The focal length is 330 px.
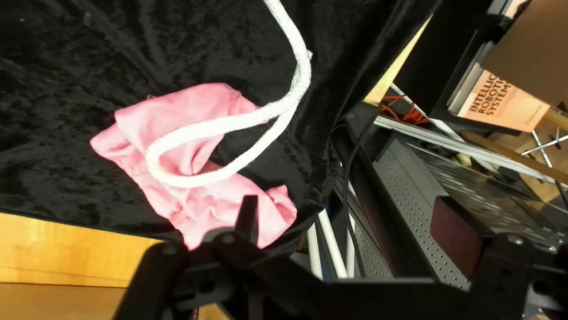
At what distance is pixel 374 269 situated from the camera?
1153mm

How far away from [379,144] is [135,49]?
1.200 m

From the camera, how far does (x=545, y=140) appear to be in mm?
1286

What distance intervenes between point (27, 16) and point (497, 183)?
171.5 centimetres

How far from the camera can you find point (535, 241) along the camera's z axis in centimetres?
111.1

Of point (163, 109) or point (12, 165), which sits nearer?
point (163, 109)

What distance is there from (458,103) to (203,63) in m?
0.710

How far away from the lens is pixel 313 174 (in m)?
0.437

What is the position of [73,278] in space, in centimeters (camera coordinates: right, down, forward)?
(-34.0, 18.7, 52.3)

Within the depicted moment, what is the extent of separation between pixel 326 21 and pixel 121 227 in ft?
1.276

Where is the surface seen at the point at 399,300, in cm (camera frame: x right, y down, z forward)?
(3.1, 3.8, 8.9)

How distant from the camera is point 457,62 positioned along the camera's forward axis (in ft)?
2.709

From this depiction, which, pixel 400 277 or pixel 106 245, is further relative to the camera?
pixel 106 245

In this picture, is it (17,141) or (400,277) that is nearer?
(400,277)

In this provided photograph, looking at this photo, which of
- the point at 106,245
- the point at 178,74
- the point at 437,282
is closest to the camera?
the point at 437,282

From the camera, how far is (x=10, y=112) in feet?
1.170

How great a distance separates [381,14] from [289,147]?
184 mm

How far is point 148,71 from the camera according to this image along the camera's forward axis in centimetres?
34.8

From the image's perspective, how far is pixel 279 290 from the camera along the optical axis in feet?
0.274

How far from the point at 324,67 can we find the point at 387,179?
98.8 centimetres

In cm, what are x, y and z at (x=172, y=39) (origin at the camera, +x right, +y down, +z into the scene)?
(-11.6, -12.5, 33.3)

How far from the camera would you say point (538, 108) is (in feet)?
2.738

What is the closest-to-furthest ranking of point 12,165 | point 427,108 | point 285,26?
point 285,26 < point 12,165 < point 427,108
